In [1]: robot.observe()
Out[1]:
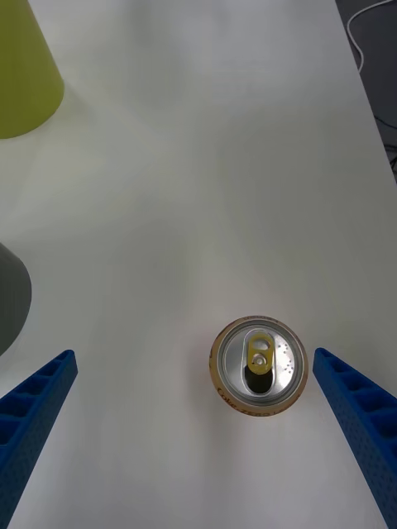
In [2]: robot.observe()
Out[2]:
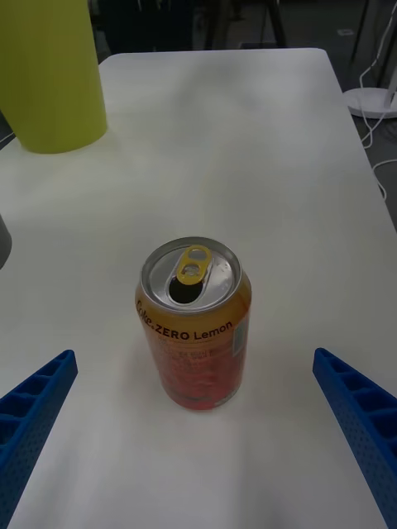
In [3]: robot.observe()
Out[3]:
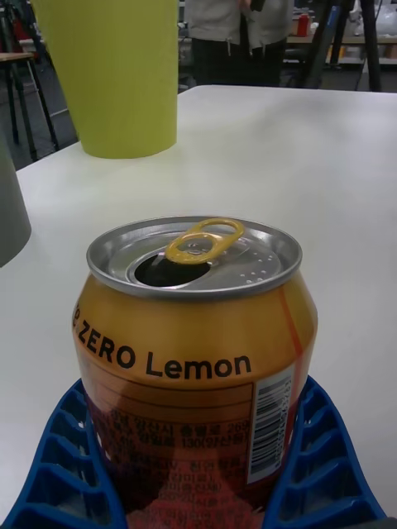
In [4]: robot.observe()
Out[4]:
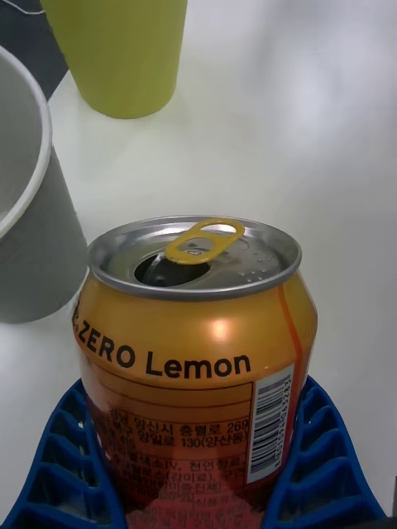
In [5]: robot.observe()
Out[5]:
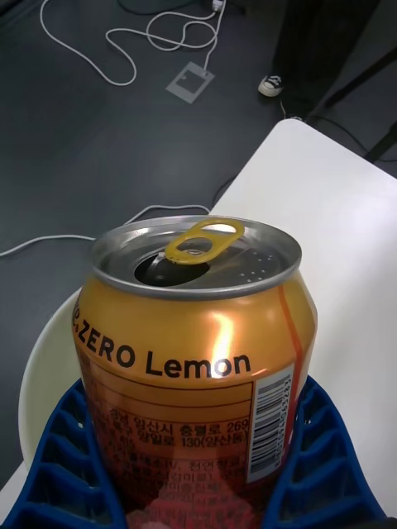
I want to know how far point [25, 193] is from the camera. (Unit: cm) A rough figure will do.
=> 137 centimetres
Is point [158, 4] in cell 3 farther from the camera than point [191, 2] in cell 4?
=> no
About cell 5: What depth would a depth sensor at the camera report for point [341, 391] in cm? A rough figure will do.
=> 49 centimetres
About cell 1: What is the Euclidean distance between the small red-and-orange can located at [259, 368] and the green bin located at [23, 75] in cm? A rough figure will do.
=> 46 centimetres
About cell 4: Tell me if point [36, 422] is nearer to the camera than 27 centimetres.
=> no
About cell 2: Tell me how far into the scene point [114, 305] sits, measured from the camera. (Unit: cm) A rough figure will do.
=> 32 centimetres
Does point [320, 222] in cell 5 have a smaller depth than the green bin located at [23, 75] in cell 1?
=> no
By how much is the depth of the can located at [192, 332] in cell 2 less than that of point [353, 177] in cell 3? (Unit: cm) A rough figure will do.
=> 26 centimetres
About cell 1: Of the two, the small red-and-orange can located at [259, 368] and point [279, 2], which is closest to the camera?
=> the small red-and-orange can located at [259, 368]
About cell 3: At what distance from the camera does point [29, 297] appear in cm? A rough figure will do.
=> 26 centimetres
